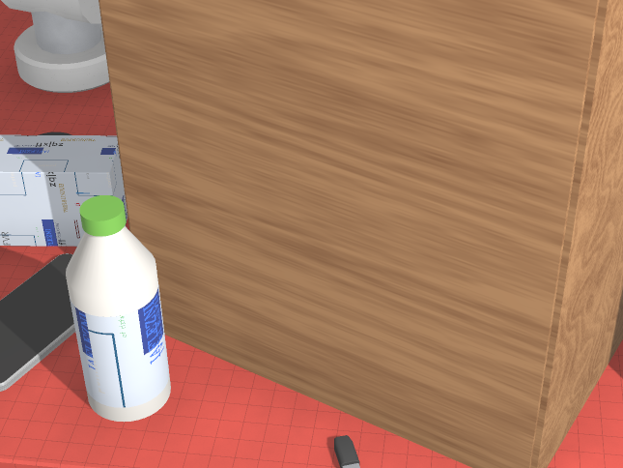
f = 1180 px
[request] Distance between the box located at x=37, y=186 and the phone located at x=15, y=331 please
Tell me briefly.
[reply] Around 13.4 centimetres.
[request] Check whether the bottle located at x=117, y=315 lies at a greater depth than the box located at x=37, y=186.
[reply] no
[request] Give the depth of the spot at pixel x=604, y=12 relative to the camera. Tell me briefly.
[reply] About 60.4 centimetres.
